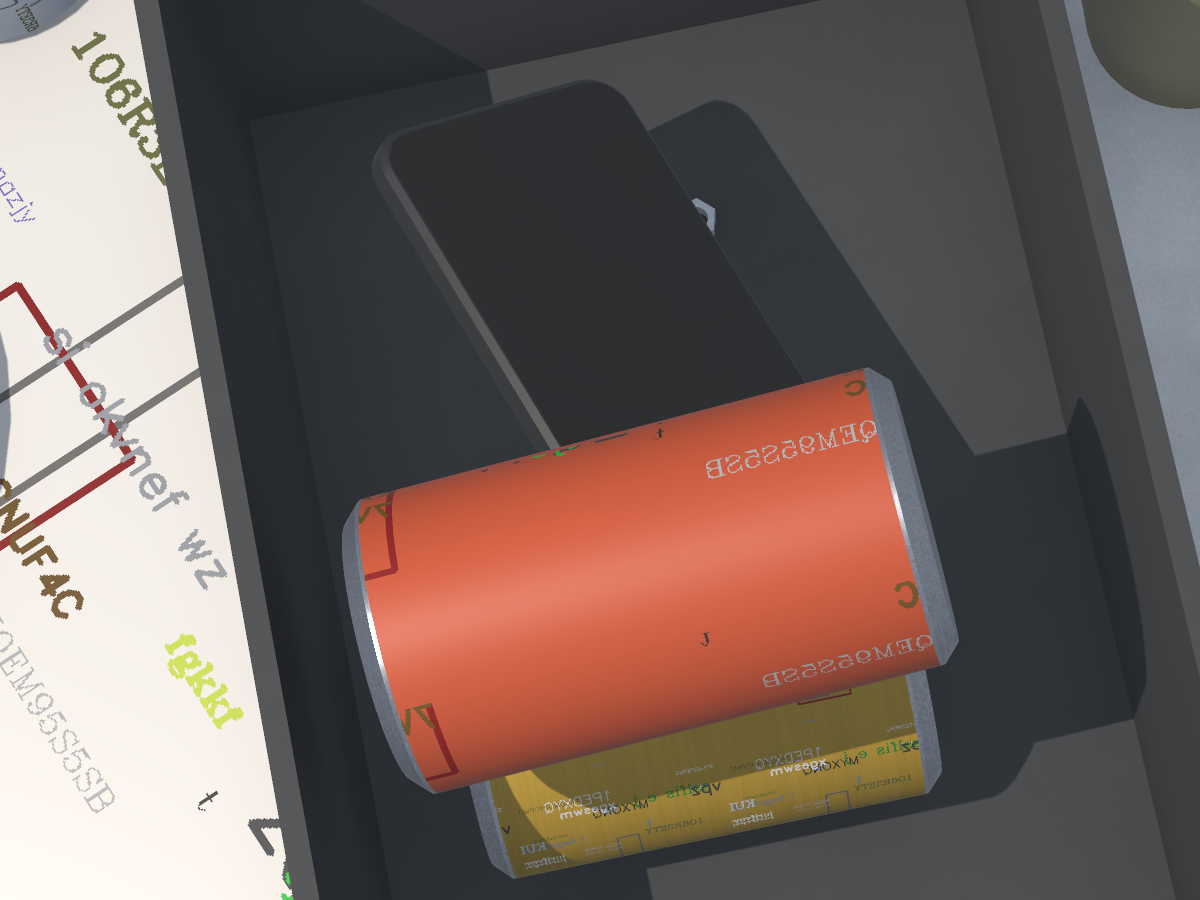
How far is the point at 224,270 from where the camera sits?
3.146 ft

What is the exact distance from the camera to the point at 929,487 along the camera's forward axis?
1068mm

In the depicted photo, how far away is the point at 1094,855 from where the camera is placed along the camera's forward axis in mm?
1041

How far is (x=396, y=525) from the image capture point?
0.898 m

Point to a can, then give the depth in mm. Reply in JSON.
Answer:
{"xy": [647, 582], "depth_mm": 881}

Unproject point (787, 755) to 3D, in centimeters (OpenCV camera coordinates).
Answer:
(4.4, 7.1, 98.9)

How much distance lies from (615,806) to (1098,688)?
13.6 centimetres

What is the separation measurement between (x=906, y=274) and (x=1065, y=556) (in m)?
0.084

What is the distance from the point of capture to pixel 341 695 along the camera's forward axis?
102.8 centimetres

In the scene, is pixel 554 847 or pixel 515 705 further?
pixel 554 847

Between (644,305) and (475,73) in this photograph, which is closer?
(644,305)

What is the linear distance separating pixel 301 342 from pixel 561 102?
0.115m

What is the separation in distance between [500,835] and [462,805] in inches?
2.45

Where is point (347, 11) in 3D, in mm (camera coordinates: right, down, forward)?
(-62, -108, 1046)

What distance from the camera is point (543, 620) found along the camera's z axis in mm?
883

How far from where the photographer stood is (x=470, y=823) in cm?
105.4

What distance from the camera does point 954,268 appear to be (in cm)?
108.2

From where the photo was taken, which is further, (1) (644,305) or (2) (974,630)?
(2) (974,630)
